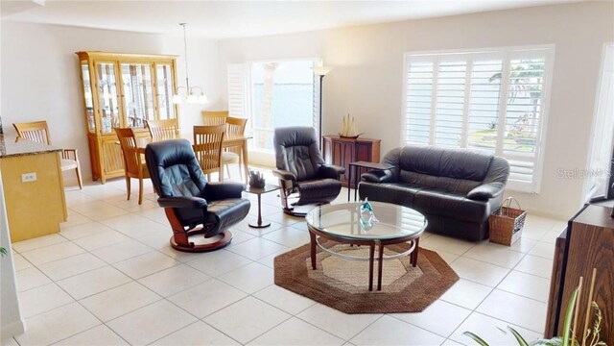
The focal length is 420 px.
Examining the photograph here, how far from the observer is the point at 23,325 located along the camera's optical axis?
8.80ft

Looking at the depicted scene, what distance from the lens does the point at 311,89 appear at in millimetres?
7250

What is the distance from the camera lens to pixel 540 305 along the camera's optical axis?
3031mm

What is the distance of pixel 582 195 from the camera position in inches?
187

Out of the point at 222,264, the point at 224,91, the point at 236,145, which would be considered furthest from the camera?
the point at 224,91

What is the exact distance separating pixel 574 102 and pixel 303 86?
4155mm

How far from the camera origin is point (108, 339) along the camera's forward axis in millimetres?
2629

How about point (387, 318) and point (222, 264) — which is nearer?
point (387, 318)

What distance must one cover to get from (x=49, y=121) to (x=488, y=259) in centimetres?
626

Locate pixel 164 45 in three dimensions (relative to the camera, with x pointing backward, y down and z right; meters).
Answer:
(-7.42, -2.26, -2.54)

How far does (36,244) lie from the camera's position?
13.8ft

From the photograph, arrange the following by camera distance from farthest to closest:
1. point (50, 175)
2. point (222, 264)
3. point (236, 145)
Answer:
point (236, 145) → point (50, 175) → point (222, 264)

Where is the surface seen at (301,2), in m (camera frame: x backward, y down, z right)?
(-4.45, -1.82, -0.06)

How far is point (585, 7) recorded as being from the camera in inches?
174

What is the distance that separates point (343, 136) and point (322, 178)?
1.17 metres

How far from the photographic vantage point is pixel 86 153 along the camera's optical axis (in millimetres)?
6746

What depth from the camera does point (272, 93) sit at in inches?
312

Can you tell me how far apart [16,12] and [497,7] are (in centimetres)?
508

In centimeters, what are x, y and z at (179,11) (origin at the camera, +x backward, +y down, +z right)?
(-491, -191, -150)

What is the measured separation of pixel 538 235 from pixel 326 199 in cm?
231

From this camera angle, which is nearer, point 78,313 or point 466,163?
point 78,313

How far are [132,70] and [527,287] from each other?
6.33 meters

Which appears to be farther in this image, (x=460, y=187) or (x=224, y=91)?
(x=224, y=91)
